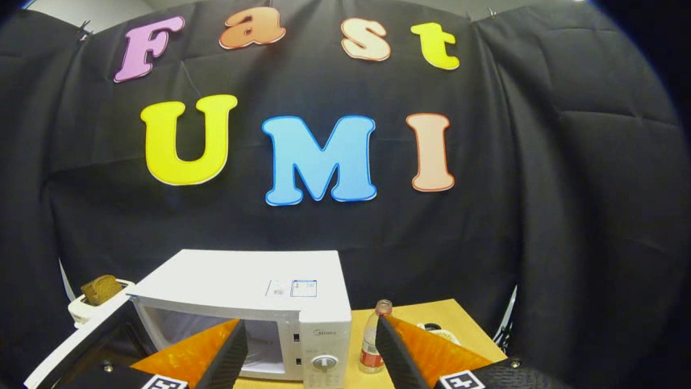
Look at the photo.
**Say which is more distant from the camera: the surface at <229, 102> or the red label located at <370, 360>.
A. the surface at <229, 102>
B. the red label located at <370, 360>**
A.

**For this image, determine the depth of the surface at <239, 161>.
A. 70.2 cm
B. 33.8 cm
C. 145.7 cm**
A.

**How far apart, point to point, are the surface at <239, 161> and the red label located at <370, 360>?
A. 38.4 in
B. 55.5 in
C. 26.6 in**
C.

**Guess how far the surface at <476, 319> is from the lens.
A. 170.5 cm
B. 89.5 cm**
B.

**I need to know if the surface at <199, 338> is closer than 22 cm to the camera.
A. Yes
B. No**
A.

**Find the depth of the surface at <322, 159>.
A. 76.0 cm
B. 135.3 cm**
A.

